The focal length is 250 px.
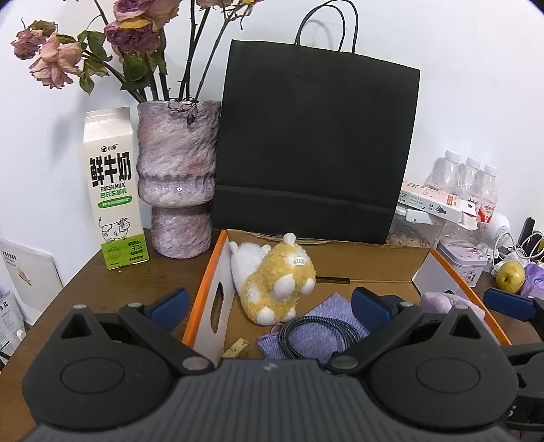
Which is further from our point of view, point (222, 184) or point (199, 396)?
point (222, 184)

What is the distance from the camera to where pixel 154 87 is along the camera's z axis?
0.269 m

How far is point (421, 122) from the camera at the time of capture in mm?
380

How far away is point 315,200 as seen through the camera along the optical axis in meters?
0.335

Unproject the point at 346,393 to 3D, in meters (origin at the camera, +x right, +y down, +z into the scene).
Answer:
(0.017, 0.038, 0.047)

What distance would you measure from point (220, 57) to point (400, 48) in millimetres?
318

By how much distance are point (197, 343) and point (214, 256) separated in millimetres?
111

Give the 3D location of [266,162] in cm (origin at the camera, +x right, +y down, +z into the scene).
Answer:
(-0.6, -8.4, 32.0)

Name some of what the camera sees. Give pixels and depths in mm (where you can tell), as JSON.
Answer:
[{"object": "yellow-and-white plush toy", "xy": [272, 282], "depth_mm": 238}, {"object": "milk carton", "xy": [112, 190], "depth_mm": 293}, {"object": "black paper bag", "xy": [316, 146], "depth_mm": 306}, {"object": "coiled black cable", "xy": [305, 333]}]

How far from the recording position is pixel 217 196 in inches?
13.37

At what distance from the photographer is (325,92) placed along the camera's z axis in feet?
0.910

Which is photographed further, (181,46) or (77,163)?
(77,163)

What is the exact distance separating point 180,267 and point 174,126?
0.205 m

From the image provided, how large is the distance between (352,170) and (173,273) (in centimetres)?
29.1

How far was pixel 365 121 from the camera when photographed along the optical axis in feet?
0.933

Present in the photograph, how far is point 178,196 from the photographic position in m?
0.325

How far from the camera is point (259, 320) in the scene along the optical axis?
258 mm

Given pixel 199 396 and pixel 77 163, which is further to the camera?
pixel 77 163
